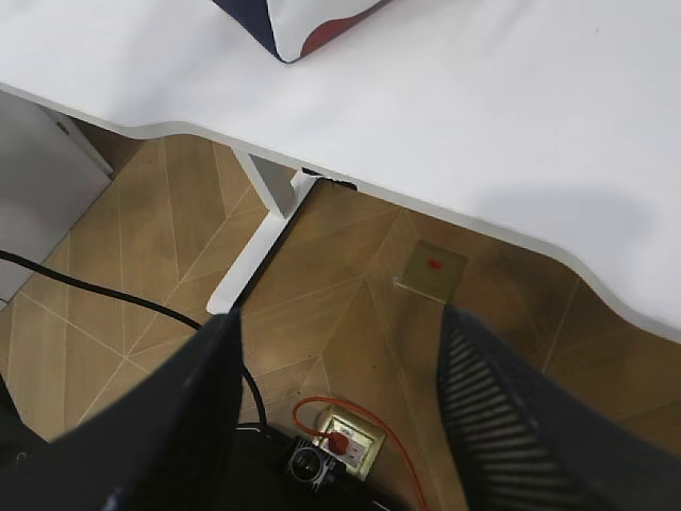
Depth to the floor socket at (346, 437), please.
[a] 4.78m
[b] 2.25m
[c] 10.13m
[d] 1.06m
d
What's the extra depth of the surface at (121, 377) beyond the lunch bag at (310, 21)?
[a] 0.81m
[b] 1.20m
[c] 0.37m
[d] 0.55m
a
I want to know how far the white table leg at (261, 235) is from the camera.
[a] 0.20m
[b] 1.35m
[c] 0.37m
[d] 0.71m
b
